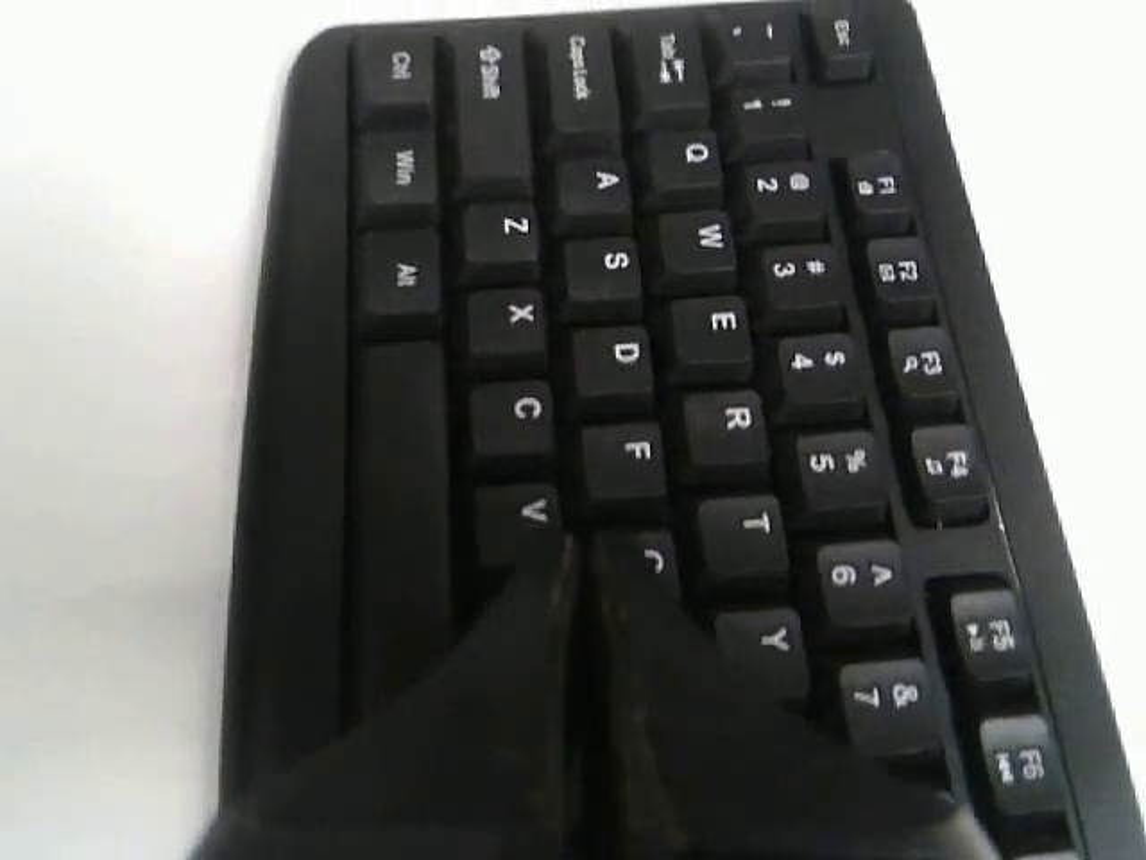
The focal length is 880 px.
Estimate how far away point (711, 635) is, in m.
0.145
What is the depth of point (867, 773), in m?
0.062
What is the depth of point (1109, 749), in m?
0.142
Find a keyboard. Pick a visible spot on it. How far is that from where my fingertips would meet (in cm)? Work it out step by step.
Where the fingertips would meet: pixel (582, 642), depth ≈ 12.0 cm
Keyboard: pixel (618, 276), depth ≈ 16.8 cm
Ahead = object depth - fingertip depth = 16.8 - 12.0 = 4.8 cm
Right of the fingertips ≈ 0.7 cm
Down from the fingertips ≈ -5.6 cm
Distance = sqrt(ahead^2 + right^2 + down^2) = sqrt(4.8^2 + 0.7^2 + (-5.6)^2) = 7.4 cm
